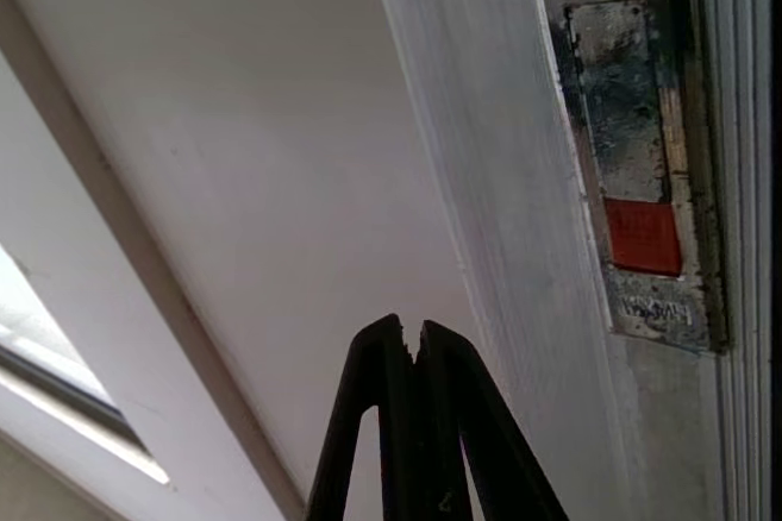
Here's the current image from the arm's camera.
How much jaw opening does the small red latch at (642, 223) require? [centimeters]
Somewhere near 1.1 cm.
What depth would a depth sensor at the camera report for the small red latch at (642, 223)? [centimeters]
13.7 cm or so.
